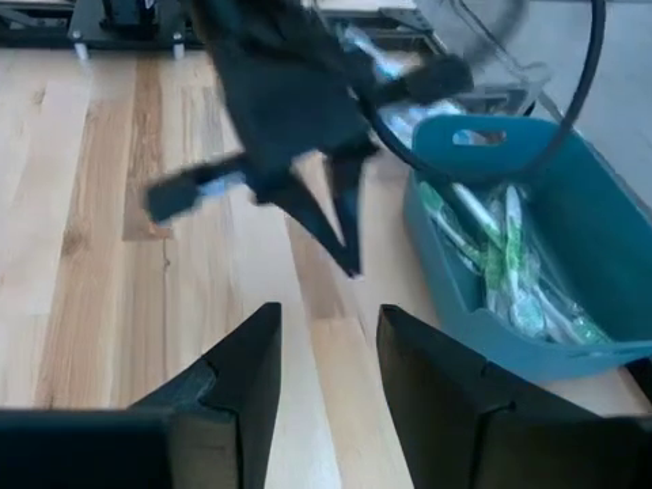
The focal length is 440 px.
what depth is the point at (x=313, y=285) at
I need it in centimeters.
33.8 centimeters

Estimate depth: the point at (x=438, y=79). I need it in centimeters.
22.0 centimeters

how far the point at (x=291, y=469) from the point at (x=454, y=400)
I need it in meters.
0.220 meters

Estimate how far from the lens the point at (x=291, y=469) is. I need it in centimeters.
25.5 centimeters

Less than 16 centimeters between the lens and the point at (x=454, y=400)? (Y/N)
Y

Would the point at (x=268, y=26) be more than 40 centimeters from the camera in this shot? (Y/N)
N

